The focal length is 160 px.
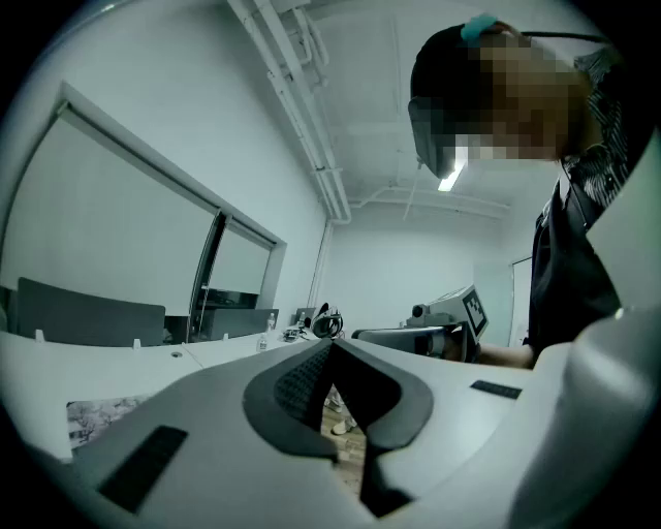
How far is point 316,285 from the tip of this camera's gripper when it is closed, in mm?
2602

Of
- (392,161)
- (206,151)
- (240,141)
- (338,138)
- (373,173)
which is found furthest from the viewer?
(373,173)

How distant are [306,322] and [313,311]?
289mm

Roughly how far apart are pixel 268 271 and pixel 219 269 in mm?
613

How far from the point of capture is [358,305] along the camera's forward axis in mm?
2627

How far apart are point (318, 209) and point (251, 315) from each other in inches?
74.79

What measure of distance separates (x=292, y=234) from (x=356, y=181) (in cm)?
172.6

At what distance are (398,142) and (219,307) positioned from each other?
2.90 metres

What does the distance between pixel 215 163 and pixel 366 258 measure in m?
2.50

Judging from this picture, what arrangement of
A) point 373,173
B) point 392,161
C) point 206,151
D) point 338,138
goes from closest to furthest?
1. point 206,151
2. point 338,138
3. point 392,161
4. point 373,173

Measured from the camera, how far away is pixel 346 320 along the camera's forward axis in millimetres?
2610

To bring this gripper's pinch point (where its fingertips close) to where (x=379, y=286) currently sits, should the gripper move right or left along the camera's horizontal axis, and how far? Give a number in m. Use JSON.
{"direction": "right", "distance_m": 0.805}

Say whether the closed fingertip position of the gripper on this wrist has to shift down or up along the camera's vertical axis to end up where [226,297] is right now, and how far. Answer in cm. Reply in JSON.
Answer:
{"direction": "down", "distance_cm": 26.7}

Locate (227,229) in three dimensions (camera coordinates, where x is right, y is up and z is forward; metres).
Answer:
(-0.899, 0.297, 1.168)

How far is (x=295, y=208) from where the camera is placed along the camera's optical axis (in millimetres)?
1819

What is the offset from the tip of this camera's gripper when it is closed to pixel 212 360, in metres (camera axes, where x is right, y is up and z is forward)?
(-0.692, -0.490, 0.559)

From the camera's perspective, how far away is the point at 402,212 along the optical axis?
2.84 m

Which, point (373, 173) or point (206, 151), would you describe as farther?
point (373, 173)

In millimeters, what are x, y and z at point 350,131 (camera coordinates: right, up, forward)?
(240, 1799, 1720)

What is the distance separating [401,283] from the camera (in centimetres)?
255.8

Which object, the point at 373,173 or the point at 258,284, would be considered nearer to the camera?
the point at 258,284

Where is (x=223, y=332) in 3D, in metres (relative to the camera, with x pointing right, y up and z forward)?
(-0.801, -0.497, 0.952)

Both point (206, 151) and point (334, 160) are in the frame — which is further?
point (334, 160)

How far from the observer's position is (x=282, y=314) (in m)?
1.80

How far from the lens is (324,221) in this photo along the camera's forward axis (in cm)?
280.7

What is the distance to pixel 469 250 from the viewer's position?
7.844ft

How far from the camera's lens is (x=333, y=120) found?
5.195 ft
